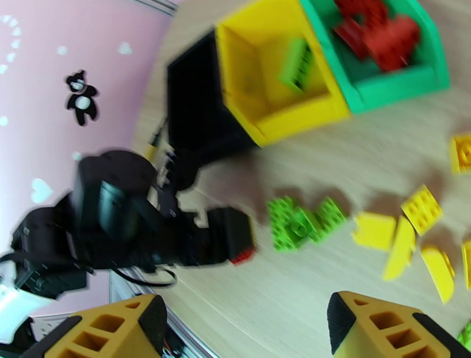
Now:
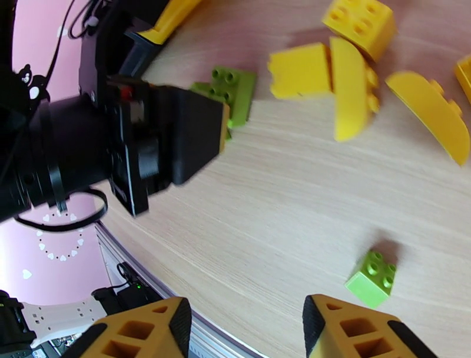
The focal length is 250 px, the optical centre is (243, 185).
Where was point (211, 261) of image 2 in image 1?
[250, 323]
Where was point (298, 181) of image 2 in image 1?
[343, 288]
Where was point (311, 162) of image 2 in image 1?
[356, 279]
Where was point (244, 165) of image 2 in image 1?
[307, 268]
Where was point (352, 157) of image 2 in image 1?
[383, 283]
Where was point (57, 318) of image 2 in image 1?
hidden
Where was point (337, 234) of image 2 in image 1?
hidden
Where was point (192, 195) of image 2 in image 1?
[250, 272]
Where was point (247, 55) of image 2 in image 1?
[334, 190]
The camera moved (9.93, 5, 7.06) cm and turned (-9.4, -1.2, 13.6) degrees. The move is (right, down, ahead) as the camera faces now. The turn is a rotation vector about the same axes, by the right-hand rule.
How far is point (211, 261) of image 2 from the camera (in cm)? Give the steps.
Same point in image 1: (250, 323)
Lens distortion: too large to triangulate
Depth by eye ≈ 29.4 cm
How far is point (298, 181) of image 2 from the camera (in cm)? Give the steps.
Same point in image 1: (343, 288)
Lens distortion: too large to triangulate
Depth by eye ≈ 19.5 cm
